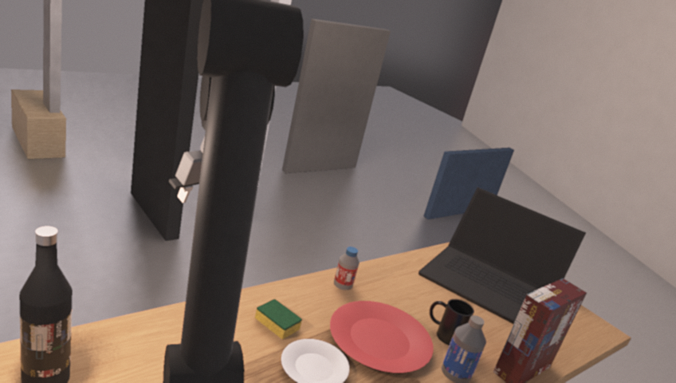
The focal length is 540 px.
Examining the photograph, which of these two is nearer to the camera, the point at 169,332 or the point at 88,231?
the point at 169,332

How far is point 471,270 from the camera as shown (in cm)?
162.6

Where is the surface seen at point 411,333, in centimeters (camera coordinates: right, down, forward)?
(17.6, 33.8, 128.5)

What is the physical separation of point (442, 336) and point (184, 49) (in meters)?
1.654

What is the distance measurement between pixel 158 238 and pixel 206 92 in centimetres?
200.0

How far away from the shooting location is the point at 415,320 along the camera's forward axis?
132.1cm

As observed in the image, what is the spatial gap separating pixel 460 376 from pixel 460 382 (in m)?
0.018

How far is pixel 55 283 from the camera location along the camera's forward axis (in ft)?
2.791

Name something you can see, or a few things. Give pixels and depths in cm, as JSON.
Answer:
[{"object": "sponge", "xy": [278, 318], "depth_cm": 118.9}, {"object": "mug", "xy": [451, 317], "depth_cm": 126.5}, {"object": "box", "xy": [539, 331], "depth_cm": 113.6}, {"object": "plate", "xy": [381, 336], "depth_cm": 125.6}]

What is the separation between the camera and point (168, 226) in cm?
263.4

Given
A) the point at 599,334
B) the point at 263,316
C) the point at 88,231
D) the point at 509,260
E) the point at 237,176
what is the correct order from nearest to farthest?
the point at 237,176, the point at 263,316, the point at 599,334, the point at 509,260, the point at 88,231

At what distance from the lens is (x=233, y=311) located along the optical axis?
0.739 meters

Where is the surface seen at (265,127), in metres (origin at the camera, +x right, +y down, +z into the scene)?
(-0.089, -0.079, 0.662)

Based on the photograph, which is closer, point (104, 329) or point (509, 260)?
point (104, 329)

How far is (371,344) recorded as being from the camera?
122.3 centimetres

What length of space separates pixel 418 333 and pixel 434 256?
43.5 centimetres

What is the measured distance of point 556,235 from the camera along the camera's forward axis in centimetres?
163.6

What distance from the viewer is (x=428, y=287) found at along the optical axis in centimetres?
150.6
